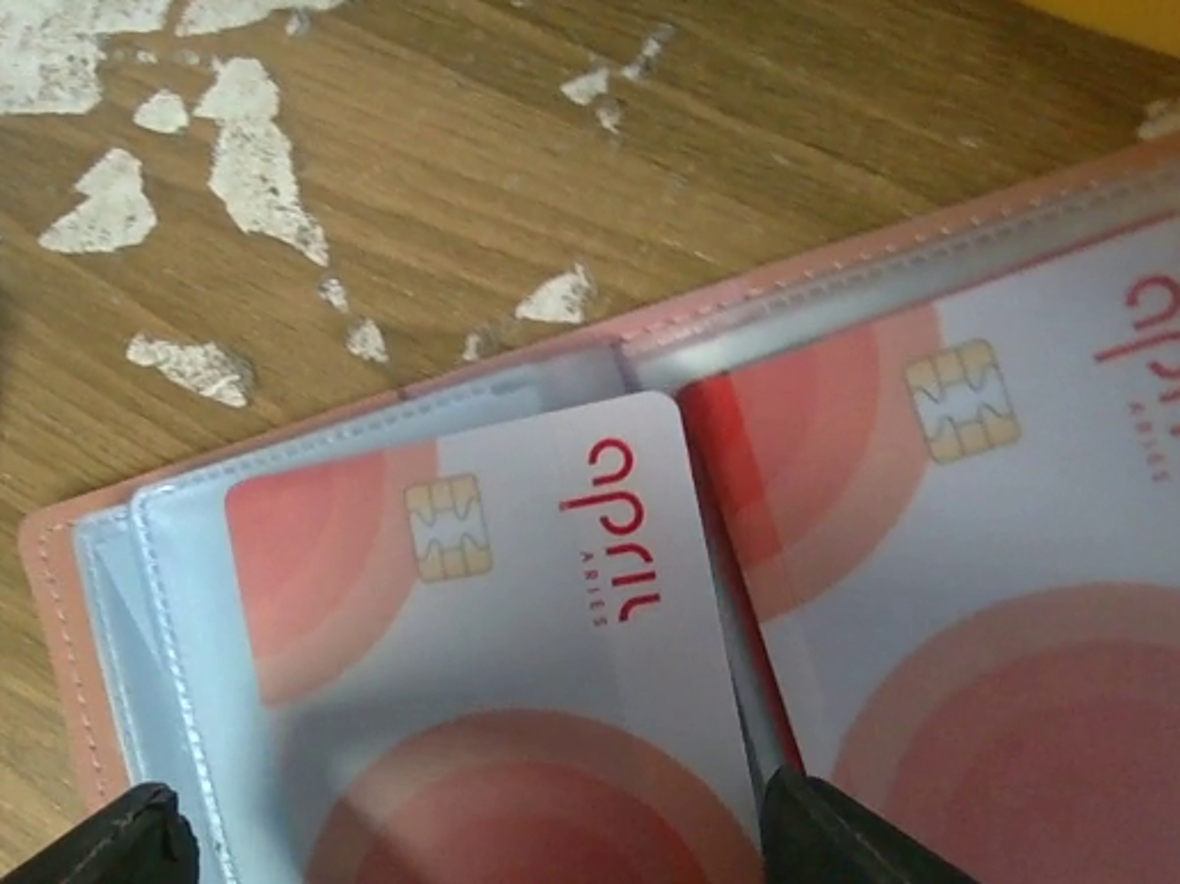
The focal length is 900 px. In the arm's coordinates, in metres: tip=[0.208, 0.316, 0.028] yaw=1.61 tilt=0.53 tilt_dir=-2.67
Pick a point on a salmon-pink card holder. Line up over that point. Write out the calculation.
Salmon-pink card holder: at (85, 679)
Going straight down, the gripper lands at: (491, 818)
Offset right in the image: about -0.062 m
Offset up in the image: about 0.012 m
Image right, in the arm's axes = (cos(yaw), sin(yaw)) = (cos(1.61), sin(1.61)) = (-0.039, 0.999)
Image up, in the arm's axes = (-sin(yaw), cos(yaw)) = (-0.999, -0.039)
Move = offset right * image right + offset up * image up = -0.062 * (-0.039, 0.999) + 0.012 * (-0.999, -0.039) = (-0.010, -0.062) m
New position = tip + move = (0.208, 0.316) + (-0.010, -0.062) = (0.198, 0.254) m
Length of the move = sqrt((-0.010)^2 + (-0.062)^2) = 0.063 m
Lined up already (within 0.02 m)? 0.063 >= 0.02, so no
